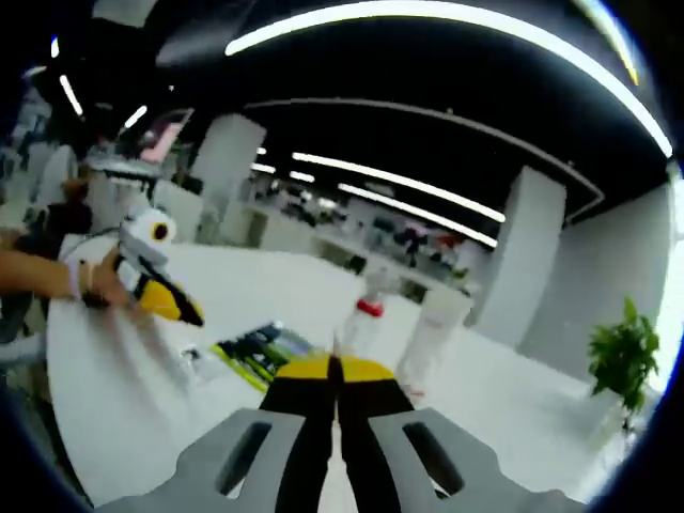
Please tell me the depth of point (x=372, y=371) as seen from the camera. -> 9.1 centimetres or so.
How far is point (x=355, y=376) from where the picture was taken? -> Its depth is about 8.6 centimetres.
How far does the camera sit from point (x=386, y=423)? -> Point (x=386, y=423) sits about 5.5 centimetres away.
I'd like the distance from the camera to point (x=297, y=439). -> I'd say 5.1 centimetres.
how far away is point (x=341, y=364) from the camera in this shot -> It's 9.5 centimetres away.
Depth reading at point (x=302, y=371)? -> Its depth is about 8.8 centimetres.
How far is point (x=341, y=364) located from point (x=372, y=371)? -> My estimate is 1.4 centimetres.
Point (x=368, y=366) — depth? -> It's roughly 9.6 centimetres from the lens.
